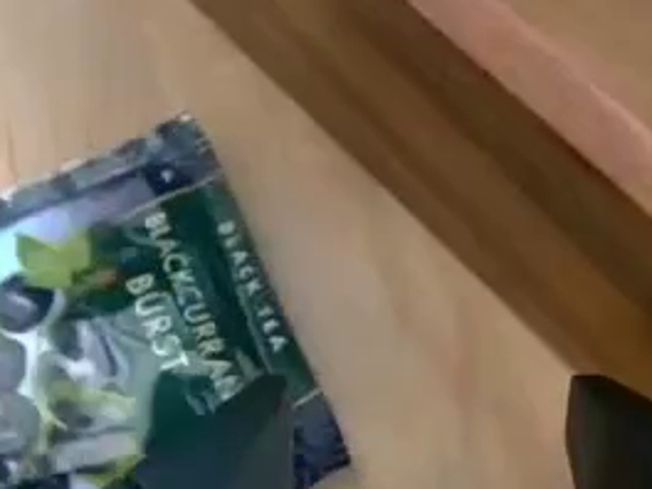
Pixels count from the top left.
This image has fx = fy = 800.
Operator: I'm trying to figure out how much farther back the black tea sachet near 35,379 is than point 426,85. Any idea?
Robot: 0.020 metres
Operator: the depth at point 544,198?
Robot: 0.101 metres
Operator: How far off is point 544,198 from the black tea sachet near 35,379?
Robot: 0.081 metres
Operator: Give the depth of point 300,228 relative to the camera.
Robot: 0.137 metres
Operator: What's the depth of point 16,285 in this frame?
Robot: 0.132 metres
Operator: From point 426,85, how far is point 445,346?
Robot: 0.044 metres
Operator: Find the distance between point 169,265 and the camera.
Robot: 0.133 metres
